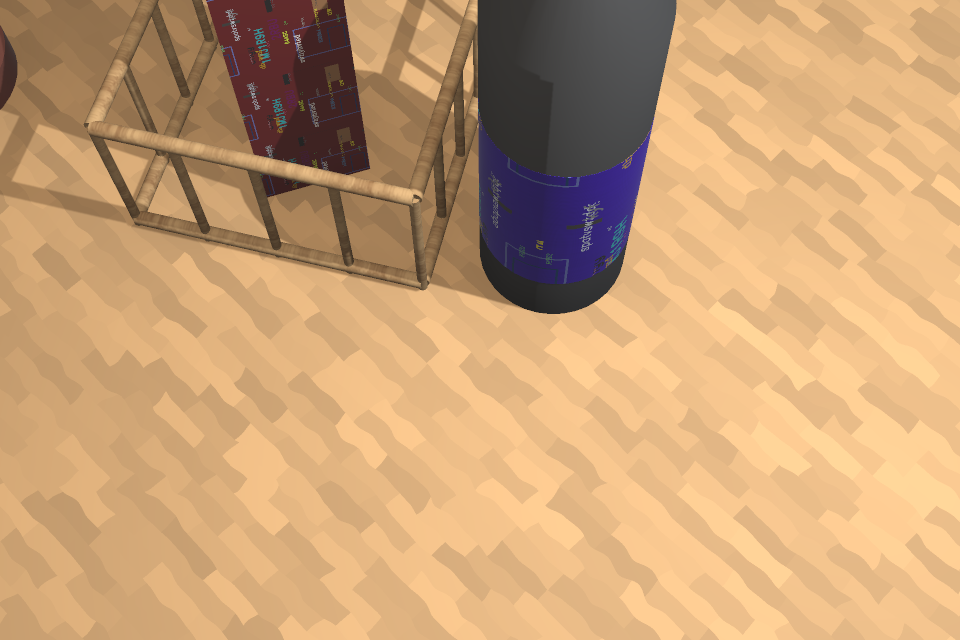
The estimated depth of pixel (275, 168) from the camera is 67 cm.
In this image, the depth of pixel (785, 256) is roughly 76 cm.
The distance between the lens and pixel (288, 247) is 76 cm.
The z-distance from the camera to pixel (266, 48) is 66 cm.
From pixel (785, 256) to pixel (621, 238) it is 12 cm.
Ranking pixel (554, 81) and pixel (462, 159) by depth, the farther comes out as pixel (462, 159).
